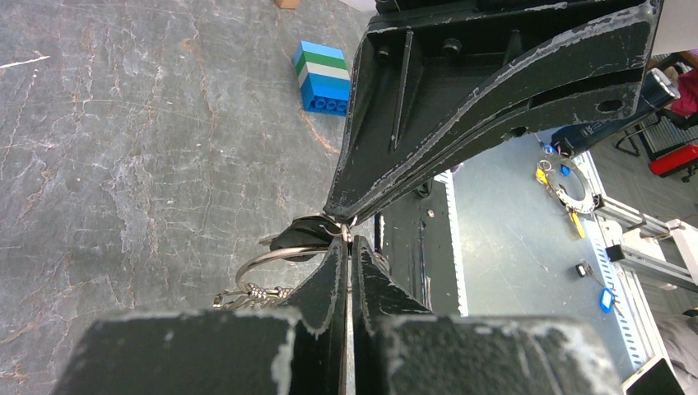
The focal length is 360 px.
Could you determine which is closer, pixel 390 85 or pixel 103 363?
pixel 103 363

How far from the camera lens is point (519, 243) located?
0.558m

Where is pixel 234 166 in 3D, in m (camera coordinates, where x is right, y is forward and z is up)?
(-0.130, 0.385, 0.035)

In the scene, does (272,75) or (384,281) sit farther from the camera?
(272,75)

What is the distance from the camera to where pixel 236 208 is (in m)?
0.365

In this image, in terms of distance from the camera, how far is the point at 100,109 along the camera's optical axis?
1.124 feet

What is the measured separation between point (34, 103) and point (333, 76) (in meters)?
0.317

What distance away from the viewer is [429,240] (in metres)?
0.469

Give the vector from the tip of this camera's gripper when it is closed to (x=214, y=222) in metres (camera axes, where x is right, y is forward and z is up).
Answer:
(-0.135, 0.198, -0.005)

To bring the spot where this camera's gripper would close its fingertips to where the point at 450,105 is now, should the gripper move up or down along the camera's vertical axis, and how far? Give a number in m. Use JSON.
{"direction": "up", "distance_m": 0.054}

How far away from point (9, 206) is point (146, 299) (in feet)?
0.415

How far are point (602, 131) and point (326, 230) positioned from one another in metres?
0.773

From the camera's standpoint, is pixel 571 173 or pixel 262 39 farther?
pixel 571 173

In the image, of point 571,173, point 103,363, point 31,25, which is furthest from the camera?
point 571,173

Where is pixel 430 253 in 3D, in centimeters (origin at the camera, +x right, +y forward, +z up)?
(9.7, 45.9, -7.1)

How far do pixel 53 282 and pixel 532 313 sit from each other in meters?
0.543

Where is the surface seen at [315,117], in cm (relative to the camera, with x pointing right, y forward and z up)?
(-5.2, 47.5, 10.9)

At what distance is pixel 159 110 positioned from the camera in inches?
14.63

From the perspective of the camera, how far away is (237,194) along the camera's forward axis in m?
0.372

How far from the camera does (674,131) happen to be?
10.966 ft

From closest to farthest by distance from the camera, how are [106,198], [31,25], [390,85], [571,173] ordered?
1. [390,85]
2. [106,198]
3. [31,25]
4. [571,173]

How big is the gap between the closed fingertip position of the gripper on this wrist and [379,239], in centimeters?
28.9

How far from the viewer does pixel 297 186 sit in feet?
1.352

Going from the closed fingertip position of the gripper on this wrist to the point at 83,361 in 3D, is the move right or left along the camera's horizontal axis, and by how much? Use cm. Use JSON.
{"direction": "left", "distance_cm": 2.2}

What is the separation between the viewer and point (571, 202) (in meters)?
0.677

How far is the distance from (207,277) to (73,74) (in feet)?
0.793

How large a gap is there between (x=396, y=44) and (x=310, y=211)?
0.278 metres
